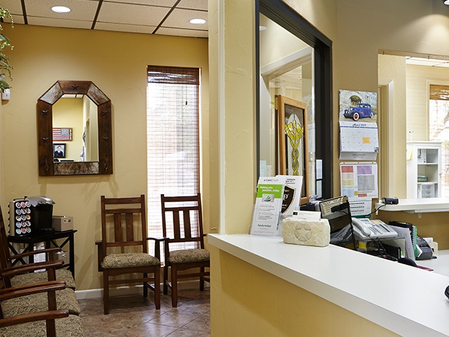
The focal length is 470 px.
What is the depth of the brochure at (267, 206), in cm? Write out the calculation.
Edge pixels: (270, 176), (265, 236)
True size ~ 28.0 cm
Apparent size = sqrt((270 - 265)**2 + (236 - 176)**2) = 60 px
Depth = focal length * true size / apparent size = 470 * 28.0 / 60 = 219.3 cm
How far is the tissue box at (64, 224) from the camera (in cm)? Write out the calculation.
Edge pixels: (52, 223), (73, 223)
True size ~ 20.2 cm
Apparent size = 73 - 52 = 21 px
Depth = focal length * true size / apparent size = 470 * 20.2 / 21 = 452.1 cm
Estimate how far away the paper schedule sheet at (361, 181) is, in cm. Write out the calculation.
Edge pixels: (358, 161), (358, 200)
True size ~ 27.9 cm
Apparent size = 200 - 161 = 39 px
Depth = focal length * true size / apparent size = 470 * 27.9 / 39 = 336.2 cm
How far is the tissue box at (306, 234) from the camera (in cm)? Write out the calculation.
Edge pixels: (281, 231), (330, 233)
True size ~ 19.6 cm
Apparent size = sqrt((330 - 281)**2 + (233 - 231)**2) = 49 px
Depth = focal length * true size / apparent size = 470 * 19.6 / 49 = 188.0 cm
